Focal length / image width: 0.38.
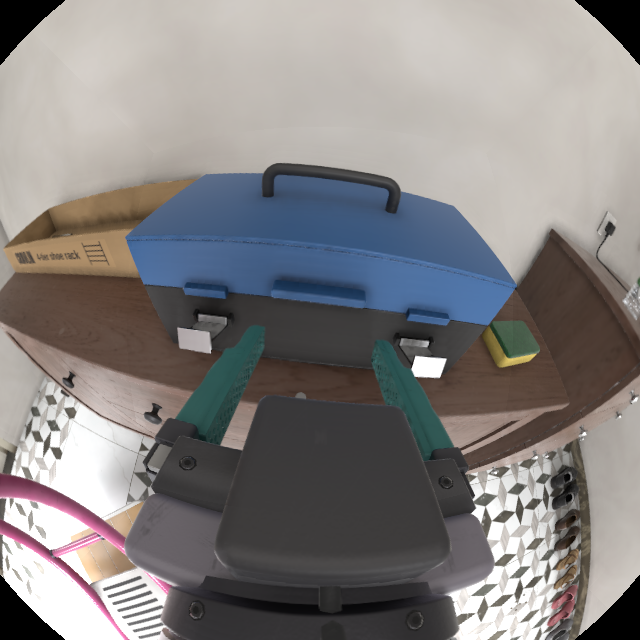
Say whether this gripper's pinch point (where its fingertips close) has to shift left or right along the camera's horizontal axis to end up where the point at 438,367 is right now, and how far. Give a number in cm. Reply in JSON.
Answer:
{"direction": "right", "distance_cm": 9.8}

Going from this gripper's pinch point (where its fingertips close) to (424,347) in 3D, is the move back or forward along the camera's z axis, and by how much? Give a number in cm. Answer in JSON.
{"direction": "forward", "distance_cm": 5.3}

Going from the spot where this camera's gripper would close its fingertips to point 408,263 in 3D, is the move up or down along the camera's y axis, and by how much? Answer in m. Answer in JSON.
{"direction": "up", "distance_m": 0.057}

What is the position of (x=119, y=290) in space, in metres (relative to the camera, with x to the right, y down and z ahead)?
(-0.333, -0.049, 0.312)

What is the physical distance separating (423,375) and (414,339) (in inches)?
1.65

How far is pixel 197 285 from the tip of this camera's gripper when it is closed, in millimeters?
113

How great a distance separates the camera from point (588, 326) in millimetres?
317

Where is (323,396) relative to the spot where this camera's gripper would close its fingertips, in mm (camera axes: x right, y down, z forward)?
(4, 62, 78)

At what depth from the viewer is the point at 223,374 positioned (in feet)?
0.339

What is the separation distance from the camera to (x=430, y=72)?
252 mm

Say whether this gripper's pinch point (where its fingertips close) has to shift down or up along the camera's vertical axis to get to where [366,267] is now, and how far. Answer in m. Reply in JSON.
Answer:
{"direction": "up", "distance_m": 0.054}

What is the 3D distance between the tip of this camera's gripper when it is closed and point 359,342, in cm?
7.8

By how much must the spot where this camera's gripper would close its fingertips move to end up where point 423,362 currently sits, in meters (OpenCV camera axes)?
(0.083, 0.017, 0.015)

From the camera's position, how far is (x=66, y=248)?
0.904 feet

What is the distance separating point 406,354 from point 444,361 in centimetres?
3.4

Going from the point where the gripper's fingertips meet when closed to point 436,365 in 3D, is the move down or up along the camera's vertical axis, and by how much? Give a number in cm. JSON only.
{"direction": "down", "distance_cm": 2.1}

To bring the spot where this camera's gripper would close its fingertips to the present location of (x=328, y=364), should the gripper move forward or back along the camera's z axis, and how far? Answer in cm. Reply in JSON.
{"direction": "forward", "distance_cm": 10.1}

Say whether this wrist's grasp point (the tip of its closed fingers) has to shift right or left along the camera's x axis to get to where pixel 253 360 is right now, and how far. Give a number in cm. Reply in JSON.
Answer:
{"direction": "left", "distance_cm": 3.8}

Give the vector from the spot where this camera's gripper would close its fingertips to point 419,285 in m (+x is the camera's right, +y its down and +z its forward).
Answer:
(0.077, -0.043, 0.010)

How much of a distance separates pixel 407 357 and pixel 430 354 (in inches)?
1.13
